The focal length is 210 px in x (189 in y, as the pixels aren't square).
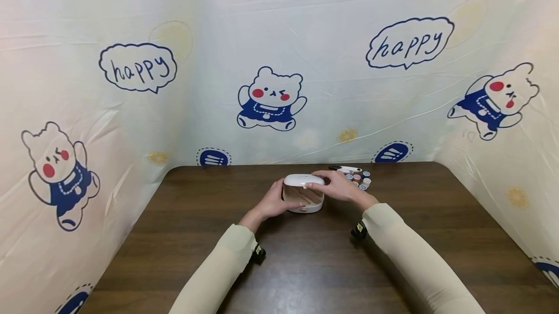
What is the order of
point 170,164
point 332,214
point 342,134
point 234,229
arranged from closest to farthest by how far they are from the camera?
point 234,229 < point 332,214 < point 342,134 < point 170,164

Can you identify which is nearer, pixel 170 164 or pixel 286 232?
pixel 286 232

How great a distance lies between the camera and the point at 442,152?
0.738m

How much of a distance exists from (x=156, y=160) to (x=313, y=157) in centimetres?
52.3

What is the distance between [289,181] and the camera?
574 millimetres

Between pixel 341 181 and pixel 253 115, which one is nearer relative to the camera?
pixel 341 181

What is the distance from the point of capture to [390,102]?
581 millimetres

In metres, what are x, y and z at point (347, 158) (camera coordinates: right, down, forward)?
(0.221, 0.007, 0.753)

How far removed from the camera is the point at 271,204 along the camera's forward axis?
0.511 m

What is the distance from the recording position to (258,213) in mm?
474

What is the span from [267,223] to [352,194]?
0.813 ft

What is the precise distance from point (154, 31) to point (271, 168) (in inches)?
21.37

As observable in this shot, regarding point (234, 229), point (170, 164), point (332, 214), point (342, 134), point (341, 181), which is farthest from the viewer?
point (170, 164)

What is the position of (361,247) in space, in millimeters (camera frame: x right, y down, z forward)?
(185, 250, 509)

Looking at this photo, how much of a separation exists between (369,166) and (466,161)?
0.962ft

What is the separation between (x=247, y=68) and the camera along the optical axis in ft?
1.646

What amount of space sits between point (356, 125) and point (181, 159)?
0.616 metres

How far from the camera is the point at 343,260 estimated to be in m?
0.488

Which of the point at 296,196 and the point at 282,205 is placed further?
the point at 296,196

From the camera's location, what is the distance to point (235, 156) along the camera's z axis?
74.0cm

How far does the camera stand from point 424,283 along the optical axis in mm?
357

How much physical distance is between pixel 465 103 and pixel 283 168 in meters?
0.617

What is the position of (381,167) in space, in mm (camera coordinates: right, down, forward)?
(361, 48, 788)
